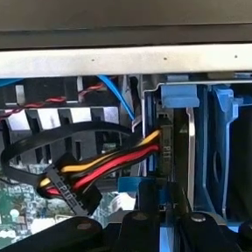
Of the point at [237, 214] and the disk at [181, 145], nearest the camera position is the disk at [181, 145].
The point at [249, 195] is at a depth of 21.7 centimetres.
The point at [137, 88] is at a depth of 20.7 centimetres.
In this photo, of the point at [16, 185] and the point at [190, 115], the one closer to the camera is the point at [190, 115].
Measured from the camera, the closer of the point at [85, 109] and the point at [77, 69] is the point at [77, 69].
